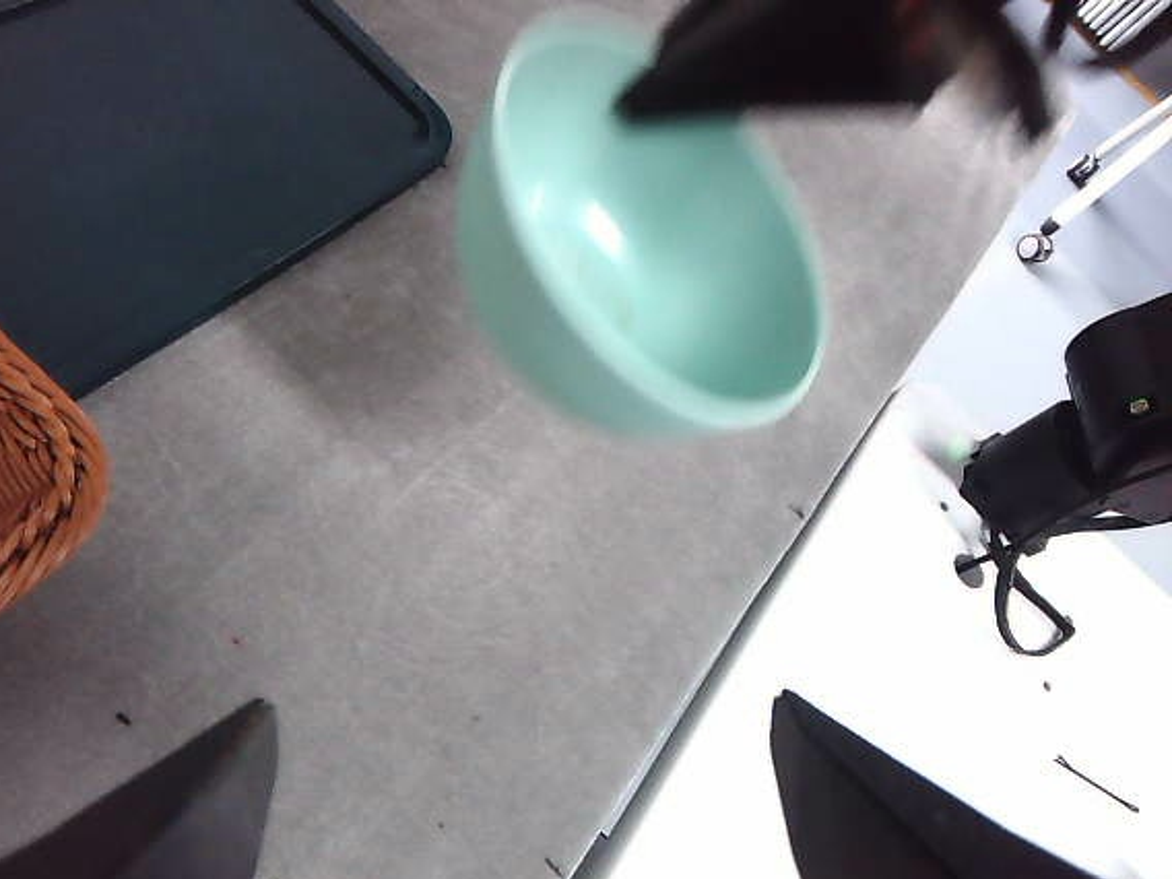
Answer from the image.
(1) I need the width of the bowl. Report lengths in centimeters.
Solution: 12.4 centimeters
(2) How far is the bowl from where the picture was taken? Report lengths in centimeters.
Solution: 34.8 centimeters
